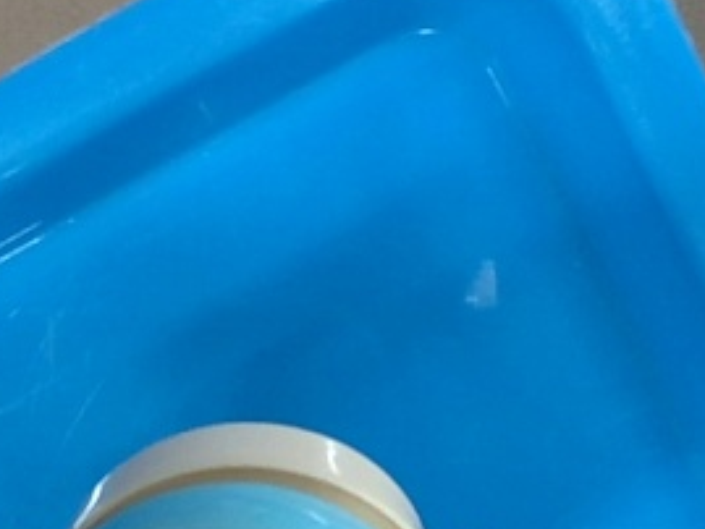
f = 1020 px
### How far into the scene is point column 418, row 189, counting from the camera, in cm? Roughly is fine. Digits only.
18

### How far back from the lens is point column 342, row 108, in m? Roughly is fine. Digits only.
0.18

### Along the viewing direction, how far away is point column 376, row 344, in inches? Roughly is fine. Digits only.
7

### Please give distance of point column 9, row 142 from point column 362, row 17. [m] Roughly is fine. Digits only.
0.06

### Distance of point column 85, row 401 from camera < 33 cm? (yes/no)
yes

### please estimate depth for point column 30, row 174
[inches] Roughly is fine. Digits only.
6

